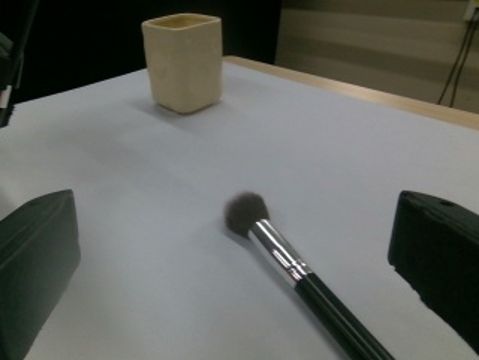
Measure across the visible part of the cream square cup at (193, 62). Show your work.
Real span ≈ 9.6 cm
Edges: (147, 65), (221, 61)
Span in the image = √((221 - 147)² + (65 - 61)²) = 74 px
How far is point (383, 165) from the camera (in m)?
0.311
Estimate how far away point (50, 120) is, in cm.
44.4
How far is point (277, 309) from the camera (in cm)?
19.6
